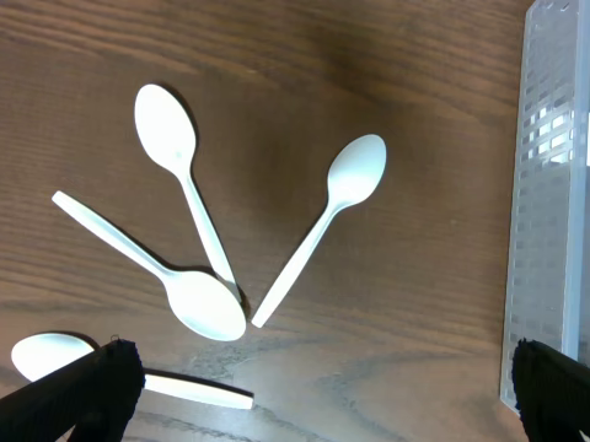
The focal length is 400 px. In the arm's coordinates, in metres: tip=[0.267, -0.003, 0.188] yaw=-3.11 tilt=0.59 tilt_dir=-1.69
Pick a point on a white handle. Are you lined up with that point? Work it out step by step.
White handle: pixel (288, 275)
Going straight down, the gripper lands at: (294, 300)
Offset right in the picture ≈ -0.004 m
Offset up in the picture ≈ 0.018 m
Picture right, in the arm's axes = (cos(yaw), sin(yaw)) = (cos(-3.11), sin(-3.11)) = (-1.000, -0.032)
Picture up, in the arm's axes = (-sin(yaw), cos(yaw)) = (0.032, -1.000)
Move = offset right × picture right + offset up × picture up = -0.004 × (-1.000, -0.032) + 0.018 × (0.032, -1.000) = (0.005, -0.018) m
New position = tip + move = (0.267, -0.003) + (0.005, -0.018) = (0.272, -0.021) m
Distance to move = √(0.005² + (-0.018)²) = 0.019 m
Lined up (within 0.02 m)? 0.019 < 0.02, so yes
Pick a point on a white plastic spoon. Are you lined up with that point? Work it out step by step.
White plastic spoon: pixel (357, 171)
Going straight down, the gripper lands at: (294, 300)
Offset right in the picture ≈ 0.046 m
Offset up in the picture ≈ 0.098 m
Picture right, in the arm's axes = (cos(yaw), sin(yaw)) = (cos(-3.11), sin(-3.11)) = (-1.000, -0.032)
Picture up, in the arm's axes = (-sin(yaw), cos(yaw)) = (0.032, -1.000)
Move = offset right × picture right + offset up × picture up = 0.046 × (-1.000, -0.032) + 0.098 × (0.032, -1.000) = (-0.043, -0.099) m
New position = tip + move = (0.267, -0.003) + (-0.043, -0.099) = (0.224, -0.102) m
Distance to move = √((-0.043)² + (-0.099)²) = 0.108 m
Lined up (within 0.02 m)? 0.108 ≥ 0.02, so no
